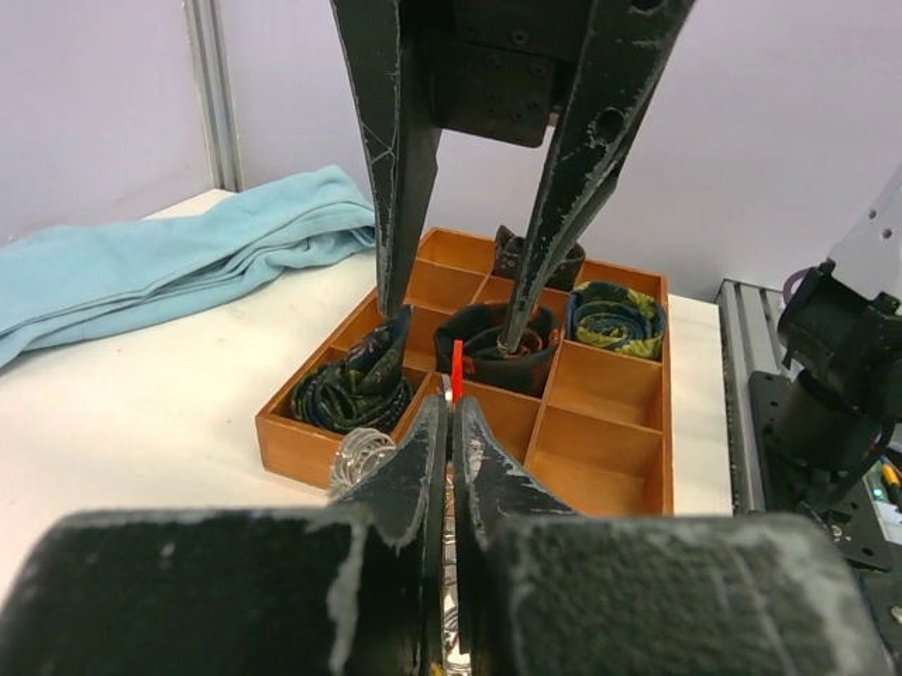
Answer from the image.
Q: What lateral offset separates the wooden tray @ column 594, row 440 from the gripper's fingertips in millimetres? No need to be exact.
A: right by 97
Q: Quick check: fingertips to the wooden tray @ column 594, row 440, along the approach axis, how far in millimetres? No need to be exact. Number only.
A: 109
